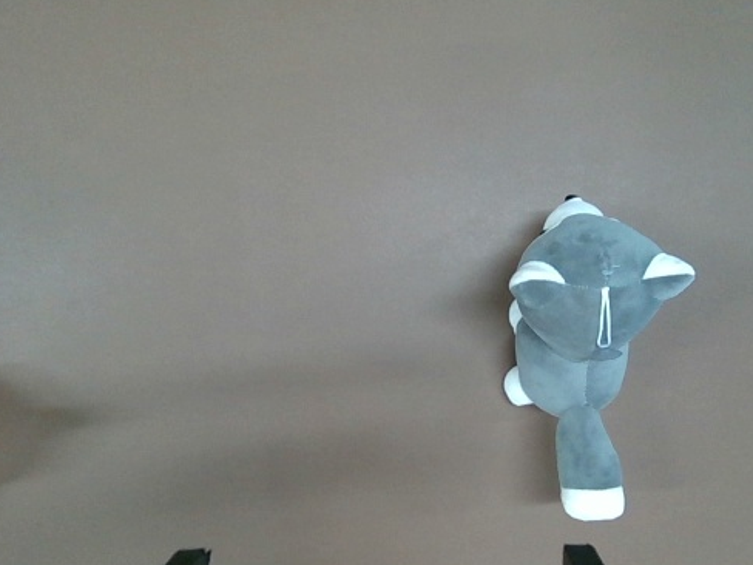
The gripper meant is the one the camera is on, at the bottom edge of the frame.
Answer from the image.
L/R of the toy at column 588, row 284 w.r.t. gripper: right
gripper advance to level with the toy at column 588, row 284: 290 mm
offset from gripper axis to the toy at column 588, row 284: right: 134 mm, then up: 66 mm
